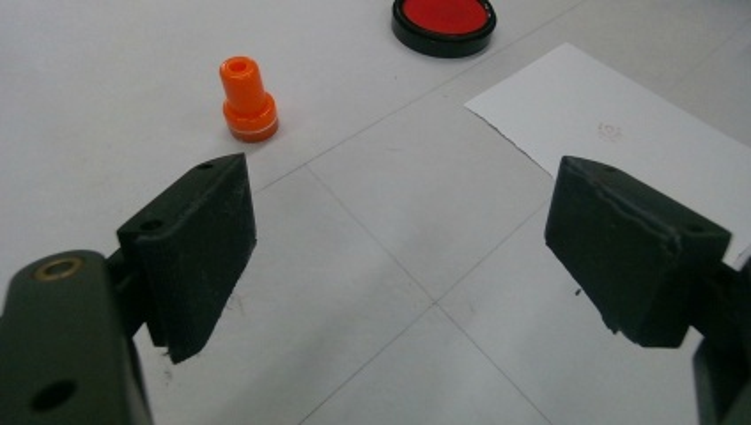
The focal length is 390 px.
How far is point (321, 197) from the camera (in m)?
0.179
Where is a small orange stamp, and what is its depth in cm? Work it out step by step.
Position in the image: (247, 100)
Opposite edges: (245, 57), (253, 140)
Apparent span = √((253 - 245)² + (140 - 57)²) = 83 px
Physical span ≈ 3.9 cm
Distance from the camera = focal length · physical span / apparent span = 390 · 3.9 / 83 = 18.3 cm
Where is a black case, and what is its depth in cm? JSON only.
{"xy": [445, 20], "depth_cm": 24.5}
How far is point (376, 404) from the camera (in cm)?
13.4
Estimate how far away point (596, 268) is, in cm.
8.5
